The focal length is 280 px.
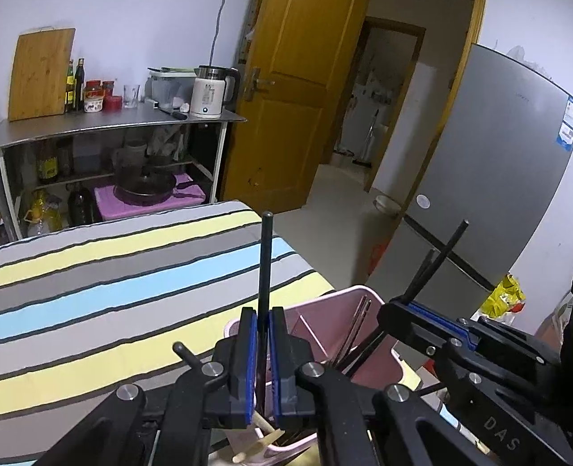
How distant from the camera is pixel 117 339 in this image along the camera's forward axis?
0.862ft

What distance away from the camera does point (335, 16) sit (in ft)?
4.200

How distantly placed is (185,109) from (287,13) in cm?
75.0

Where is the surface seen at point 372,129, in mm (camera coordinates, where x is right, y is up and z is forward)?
(1278, 1507, 3688)

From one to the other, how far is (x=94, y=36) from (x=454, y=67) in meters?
2.808

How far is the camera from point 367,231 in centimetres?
222.8

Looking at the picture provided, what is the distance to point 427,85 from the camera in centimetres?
218.5

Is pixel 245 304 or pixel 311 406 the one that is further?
pixel 245 304

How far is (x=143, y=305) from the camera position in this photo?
317mm

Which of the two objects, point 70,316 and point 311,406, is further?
point 70,316

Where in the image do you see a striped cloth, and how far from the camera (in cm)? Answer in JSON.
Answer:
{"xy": [66, 297], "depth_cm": 27.6}

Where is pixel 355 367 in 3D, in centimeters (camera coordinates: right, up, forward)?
(5.1, -9.5, 17.5)

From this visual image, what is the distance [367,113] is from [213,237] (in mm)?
3766

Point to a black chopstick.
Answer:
[266, 267]

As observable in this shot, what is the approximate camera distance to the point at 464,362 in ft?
0.306

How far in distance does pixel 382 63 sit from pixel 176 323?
3.820 metres

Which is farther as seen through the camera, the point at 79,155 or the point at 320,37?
the point at 320,37

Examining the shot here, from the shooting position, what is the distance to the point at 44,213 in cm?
97.1

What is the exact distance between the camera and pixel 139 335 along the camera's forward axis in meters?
0.279
